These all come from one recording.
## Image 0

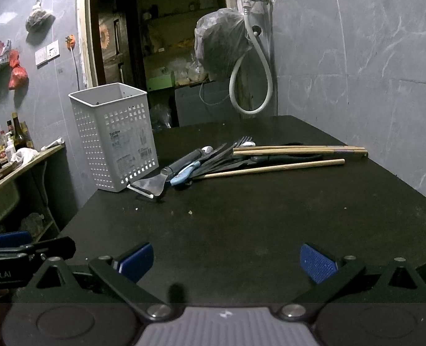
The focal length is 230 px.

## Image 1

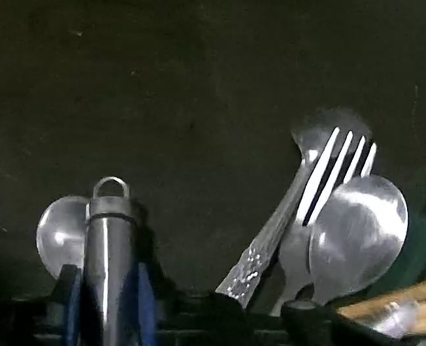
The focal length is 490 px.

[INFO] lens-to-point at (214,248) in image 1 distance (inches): 7.5
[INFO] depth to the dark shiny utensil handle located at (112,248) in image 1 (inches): 4.6
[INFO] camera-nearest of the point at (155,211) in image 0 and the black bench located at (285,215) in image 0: black bench located at (285,215) in image 0
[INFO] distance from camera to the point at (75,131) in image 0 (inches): 39.3
